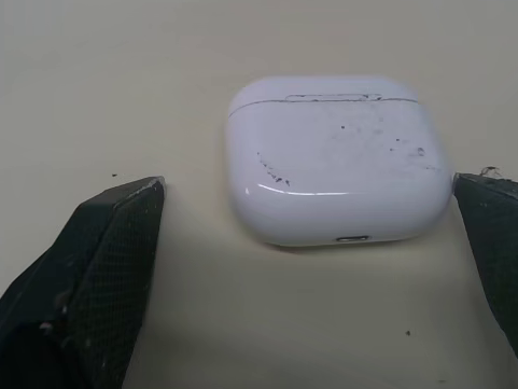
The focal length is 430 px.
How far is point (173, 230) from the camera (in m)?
0.099
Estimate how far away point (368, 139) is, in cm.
9.6
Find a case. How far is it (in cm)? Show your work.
Position in the image: (335, 158)
Endpoints: (228, 166), (444, 152)
Apparent span = √((444 − 228)² + (166 − 152)²) = 216 px
Real span ≈ 5.0 cm
Distance = focal length × real span ÷ apparent span = 430 × 5.0 ÷ 216 = 10.0 cm
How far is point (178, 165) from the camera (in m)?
0.108
